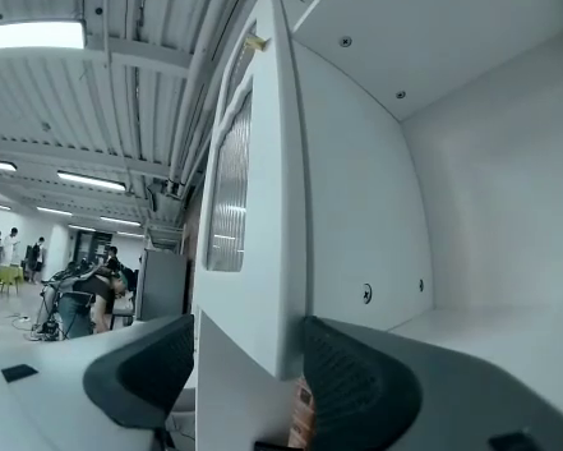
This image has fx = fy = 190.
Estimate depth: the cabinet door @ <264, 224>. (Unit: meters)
about 0.115 m

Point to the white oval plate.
white oval plate not found

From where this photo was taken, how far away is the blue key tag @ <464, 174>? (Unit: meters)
no blue key tag in this image

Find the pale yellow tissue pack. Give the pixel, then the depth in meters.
not in view

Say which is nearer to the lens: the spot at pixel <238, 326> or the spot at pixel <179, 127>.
the spot at pixel <238, 326>

